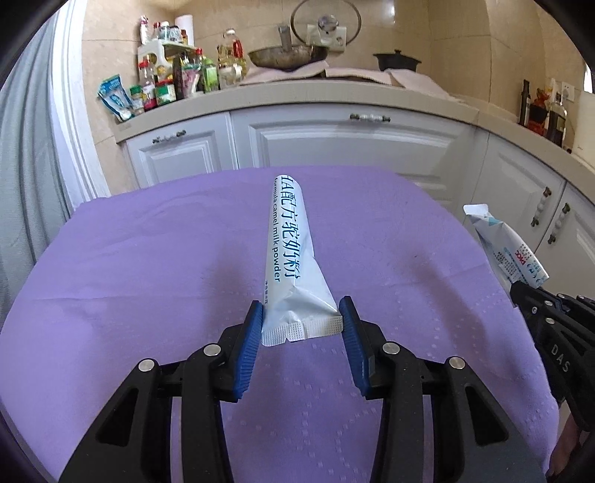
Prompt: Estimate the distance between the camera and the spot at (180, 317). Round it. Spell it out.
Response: Seventeen centimetres.

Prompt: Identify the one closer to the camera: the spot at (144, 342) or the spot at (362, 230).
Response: The spot at (144, 342).

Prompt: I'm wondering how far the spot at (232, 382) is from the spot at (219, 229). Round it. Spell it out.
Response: Twenty-three centimetres.

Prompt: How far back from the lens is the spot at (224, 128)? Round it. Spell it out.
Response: Fifty-six centimetres.

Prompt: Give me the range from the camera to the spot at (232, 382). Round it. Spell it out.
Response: Six centimetres.

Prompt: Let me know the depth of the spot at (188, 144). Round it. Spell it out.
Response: Fifty-eight centimetres.

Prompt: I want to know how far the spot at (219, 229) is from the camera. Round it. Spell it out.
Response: Twenty-seven centimetres.

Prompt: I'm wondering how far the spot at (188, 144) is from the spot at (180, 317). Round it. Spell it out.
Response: Sixty centimetres.

